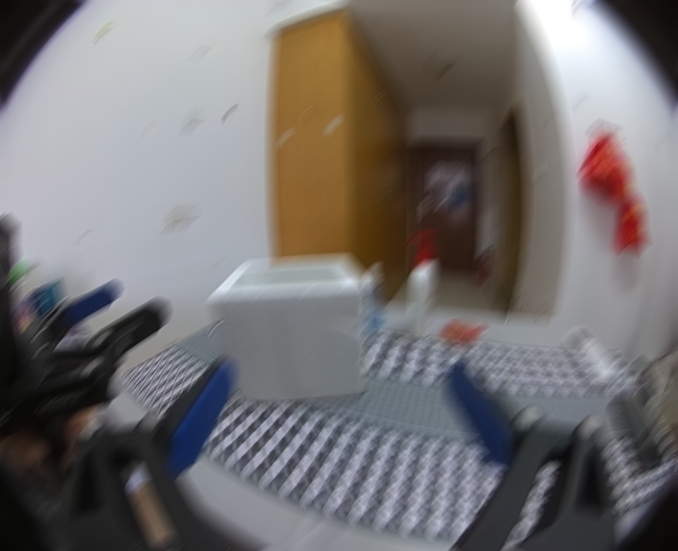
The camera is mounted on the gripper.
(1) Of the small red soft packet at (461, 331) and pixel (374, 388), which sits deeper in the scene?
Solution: The small red soft packet at (461, 331)
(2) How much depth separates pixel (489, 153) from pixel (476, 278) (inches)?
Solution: 30.2 in
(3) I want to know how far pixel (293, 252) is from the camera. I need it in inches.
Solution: 69.1 in
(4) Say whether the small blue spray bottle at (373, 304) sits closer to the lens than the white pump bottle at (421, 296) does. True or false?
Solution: False
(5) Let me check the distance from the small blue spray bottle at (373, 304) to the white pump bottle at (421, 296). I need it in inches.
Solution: 4.4 in
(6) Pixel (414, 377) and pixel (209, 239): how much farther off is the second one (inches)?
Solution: 35.5 in
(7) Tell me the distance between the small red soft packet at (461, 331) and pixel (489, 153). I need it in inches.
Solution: 134.5 in
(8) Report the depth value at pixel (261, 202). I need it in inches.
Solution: 63.5 in
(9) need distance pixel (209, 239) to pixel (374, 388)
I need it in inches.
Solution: 49.6 in
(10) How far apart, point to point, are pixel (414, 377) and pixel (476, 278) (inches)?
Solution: 143.6 in
